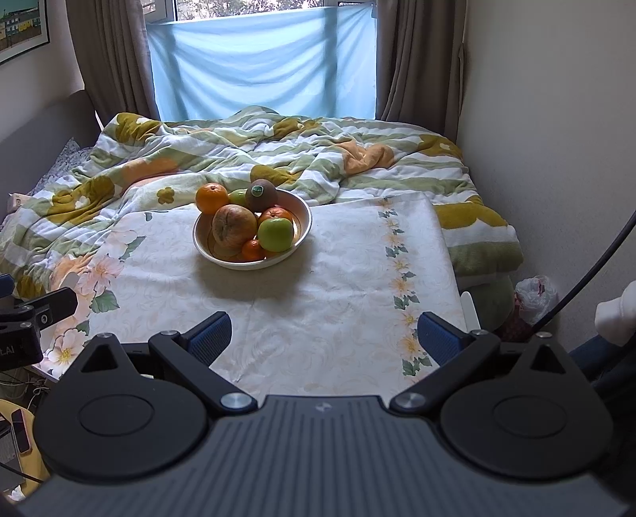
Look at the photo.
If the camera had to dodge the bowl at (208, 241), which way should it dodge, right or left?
right
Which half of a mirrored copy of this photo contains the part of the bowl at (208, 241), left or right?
right
